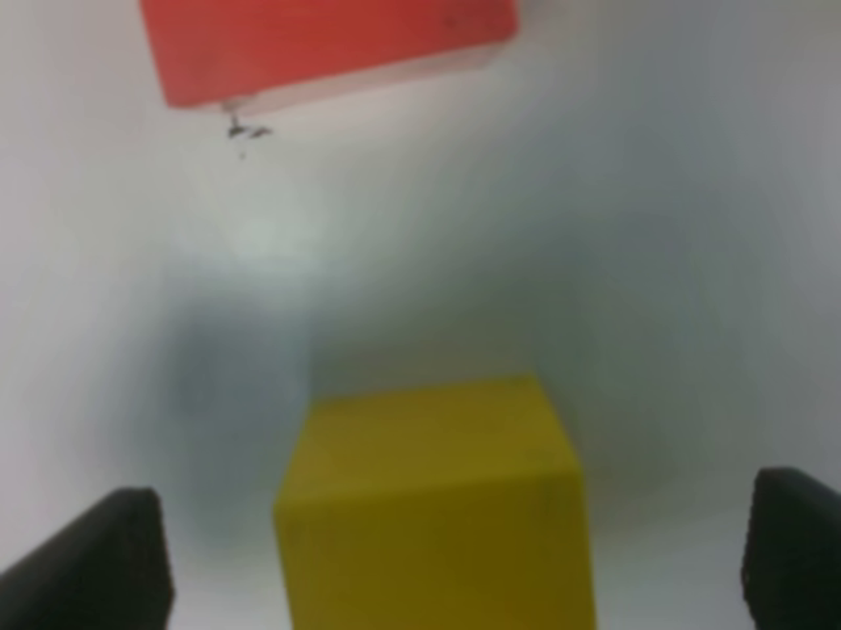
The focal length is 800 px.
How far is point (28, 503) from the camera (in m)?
0.142
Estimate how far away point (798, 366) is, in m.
0.140
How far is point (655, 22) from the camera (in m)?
0.128
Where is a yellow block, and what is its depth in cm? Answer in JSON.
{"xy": [427, 504], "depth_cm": 10.3}
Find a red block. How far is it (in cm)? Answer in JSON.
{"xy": [330, 45], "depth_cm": 8.9}
